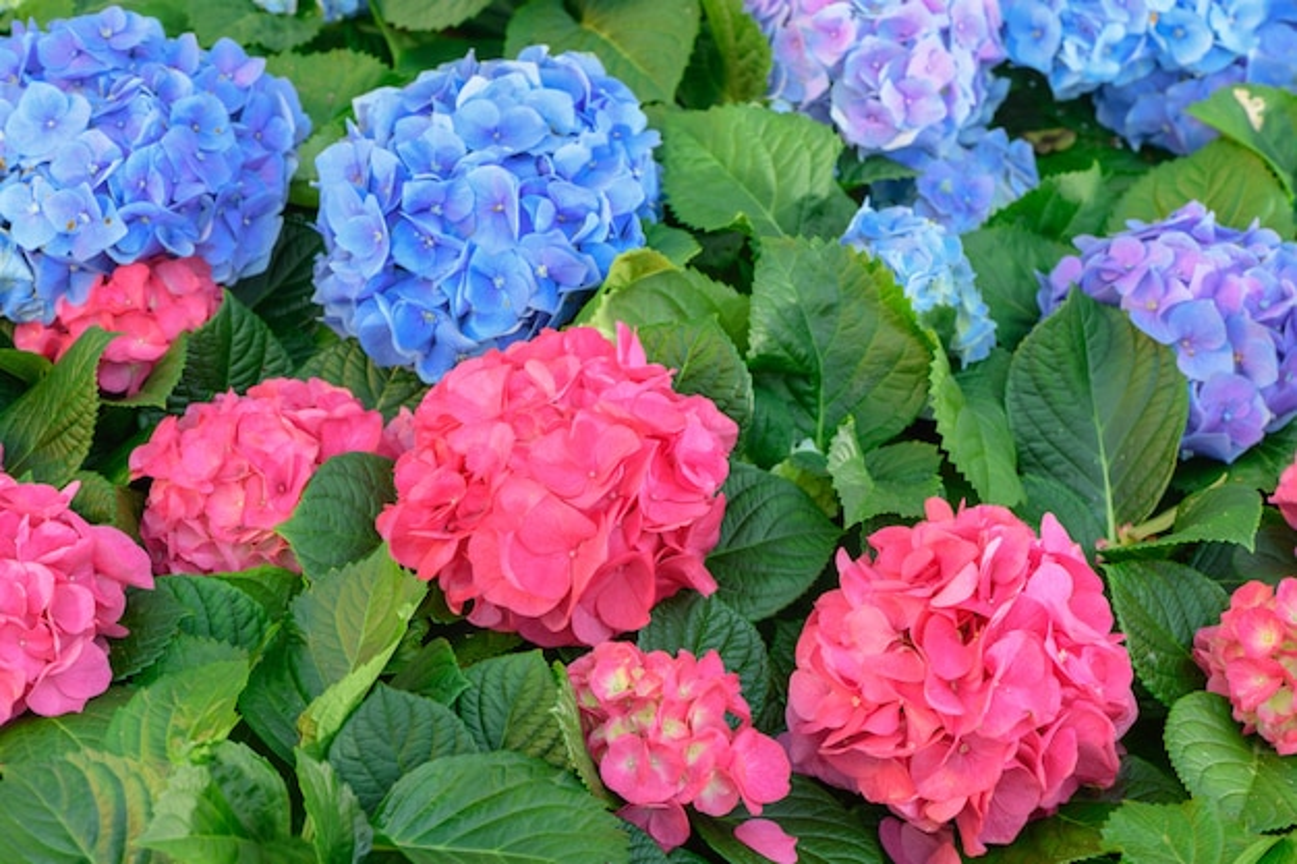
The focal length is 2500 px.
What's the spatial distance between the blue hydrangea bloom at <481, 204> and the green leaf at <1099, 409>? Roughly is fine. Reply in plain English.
The distance separating the blue hydrangea bloom at <481, 204> and the green leaf at <1099, 409> is roughly 29 centimeters.

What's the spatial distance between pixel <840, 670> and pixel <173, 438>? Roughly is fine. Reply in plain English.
The distance separating pixel <840, 670> and pixel <173, 438> is roughly 32 centimeters.

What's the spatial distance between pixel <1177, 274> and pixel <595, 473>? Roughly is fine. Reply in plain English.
The distance separating pixel <1177, 274> and pixel <595, 473> is roughly 34 centimeters.

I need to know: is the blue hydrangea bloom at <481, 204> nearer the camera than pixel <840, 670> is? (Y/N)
N

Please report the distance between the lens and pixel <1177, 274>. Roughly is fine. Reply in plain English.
Seen from the camera, pixel <1177, 274> lies at a depth of 114 centimeters.

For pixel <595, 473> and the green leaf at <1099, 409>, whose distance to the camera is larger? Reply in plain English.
Of pixel <595, 473> and the green leaf at <1099, 409>, the more remote from the camera is the green leaf at <1099, 409>.

